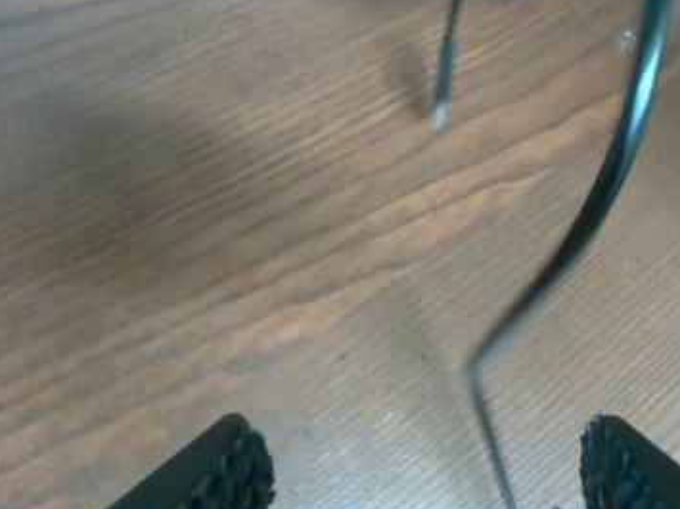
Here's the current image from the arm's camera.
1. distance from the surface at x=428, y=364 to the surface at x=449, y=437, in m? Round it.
0.04 meters
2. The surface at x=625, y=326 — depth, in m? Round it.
0.32 meters
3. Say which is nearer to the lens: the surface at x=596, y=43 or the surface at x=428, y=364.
The surface at x=428, y=364
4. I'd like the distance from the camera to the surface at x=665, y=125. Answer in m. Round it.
0.36 meters
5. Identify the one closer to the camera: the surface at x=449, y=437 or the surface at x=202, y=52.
The surface at x=449, y=437
